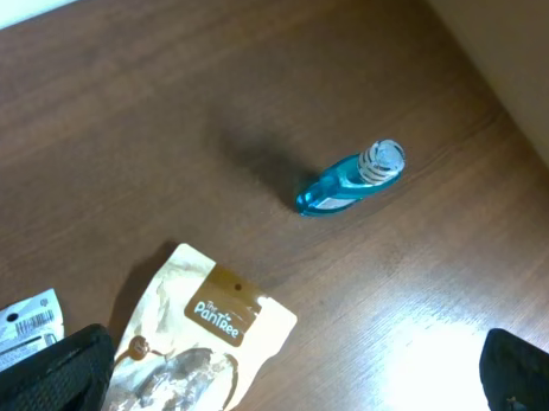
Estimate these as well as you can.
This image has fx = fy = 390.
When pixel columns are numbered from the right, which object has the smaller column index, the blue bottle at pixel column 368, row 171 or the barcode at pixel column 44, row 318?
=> the blue bottle
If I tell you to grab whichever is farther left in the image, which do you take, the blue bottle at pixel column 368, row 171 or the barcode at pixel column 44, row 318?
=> the barcode
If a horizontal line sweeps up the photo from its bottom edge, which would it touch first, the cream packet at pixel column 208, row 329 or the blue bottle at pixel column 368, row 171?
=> the cream packet
